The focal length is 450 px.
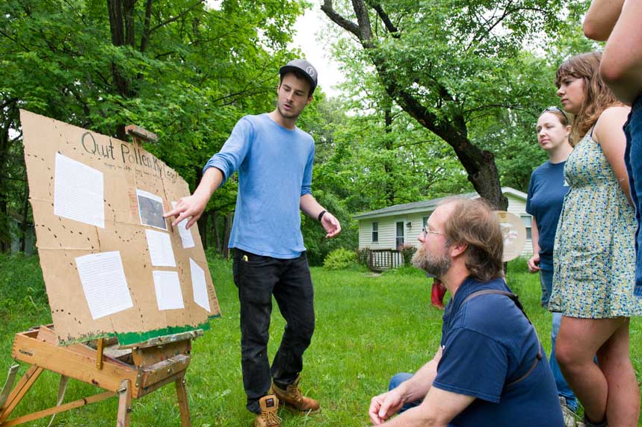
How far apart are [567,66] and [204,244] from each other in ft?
64.1

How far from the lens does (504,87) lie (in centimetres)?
813

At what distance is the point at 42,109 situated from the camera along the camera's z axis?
8.31 m

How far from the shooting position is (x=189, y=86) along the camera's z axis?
337 inches

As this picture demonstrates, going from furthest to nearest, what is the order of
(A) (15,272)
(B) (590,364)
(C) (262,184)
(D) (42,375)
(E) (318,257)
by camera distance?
(E) (318,257), (A) (15,272), (D) (42,375), (C) (262,184), (B) (590,364)

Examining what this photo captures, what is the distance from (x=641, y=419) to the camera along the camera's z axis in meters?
2.85

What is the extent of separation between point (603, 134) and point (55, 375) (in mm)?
4388

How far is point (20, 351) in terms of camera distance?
85.0 inches

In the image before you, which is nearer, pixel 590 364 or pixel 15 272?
pixel 590 364

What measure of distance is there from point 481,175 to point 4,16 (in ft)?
29.3

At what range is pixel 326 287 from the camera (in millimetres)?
11533

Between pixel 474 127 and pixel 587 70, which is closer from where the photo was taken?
pixel 587 70

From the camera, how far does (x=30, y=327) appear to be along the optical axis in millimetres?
5884

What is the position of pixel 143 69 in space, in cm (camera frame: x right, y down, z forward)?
(-337, -273, 845)

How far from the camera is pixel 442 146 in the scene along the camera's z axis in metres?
23.4

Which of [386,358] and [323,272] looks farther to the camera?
[323,272]

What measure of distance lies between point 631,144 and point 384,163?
23.4 m

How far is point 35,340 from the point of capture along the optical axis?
7.00ft

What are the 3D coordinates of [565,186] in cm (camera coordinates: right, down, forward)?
(152, -17, 279)

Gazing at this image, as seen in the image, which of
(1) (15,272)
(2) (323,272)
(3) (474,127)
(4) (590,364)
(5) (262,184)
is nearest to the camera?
(4) (590,364)

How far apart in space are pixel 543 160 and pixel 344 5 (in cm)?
1358

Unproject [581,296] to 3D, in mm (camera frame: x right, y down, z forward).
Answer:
(1215, 388, 2097)

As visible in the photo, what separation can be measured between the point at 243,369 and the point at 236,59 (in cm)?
983
